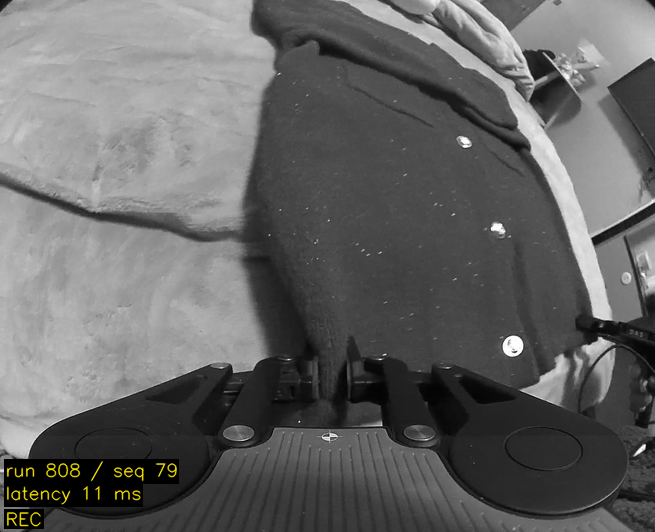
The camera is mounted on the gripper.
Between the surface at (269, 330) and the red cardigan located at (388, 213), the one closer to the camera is the surface at (269, 330).
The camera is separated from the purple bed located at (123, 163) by 14.7 cm.
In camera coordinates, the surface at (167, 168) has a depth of 16.1 cm.
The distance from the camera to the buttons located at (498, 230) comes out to 25.5 cm.
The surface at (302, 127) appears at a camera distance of 18.5 cm.
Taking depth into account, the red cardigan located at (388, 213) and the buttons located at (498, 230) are 13.2 cm apart.
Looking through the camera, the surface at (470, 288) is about 21.6 cm away.
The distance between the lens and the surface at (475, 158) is 29.2 cm.
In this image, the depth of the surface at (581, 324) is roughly 29.9 cm.
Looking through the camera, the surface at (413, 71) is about 29.3 cm away.
